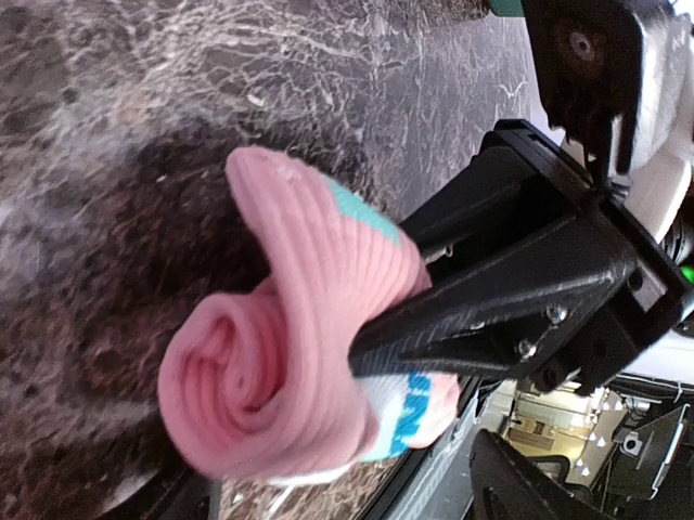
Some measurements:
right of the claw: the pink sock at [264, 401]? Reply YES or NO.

NO

